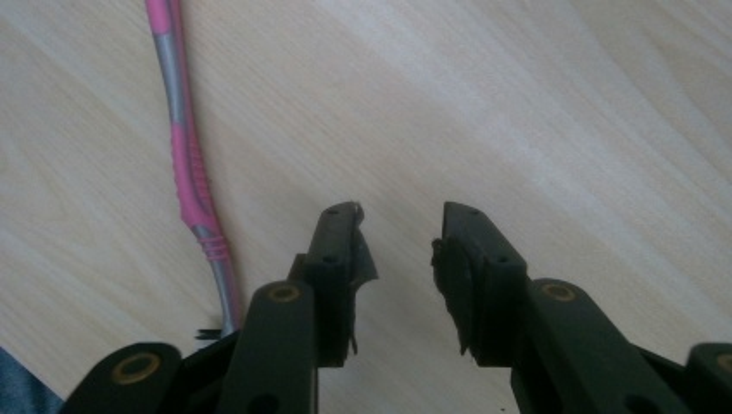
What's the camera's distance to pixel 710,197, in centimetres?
Estimated at 13.0 cm.
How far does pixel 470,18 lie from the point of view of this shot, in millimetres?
The camera is 131 mm from pixel 470,18.
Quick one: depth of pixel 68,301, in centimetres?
About 15.8 cm.
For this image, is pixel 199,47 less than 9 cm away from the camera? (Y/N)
N
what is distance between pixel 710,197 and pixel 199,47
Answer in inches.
My estimate is 7.6 in.
